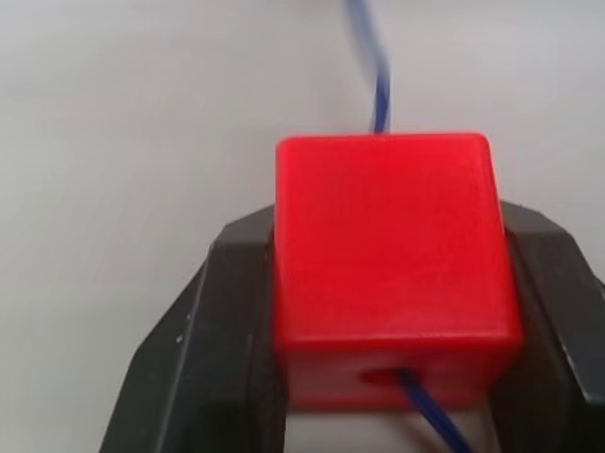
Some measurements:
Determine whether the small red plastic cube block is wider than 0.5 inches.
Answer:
yes
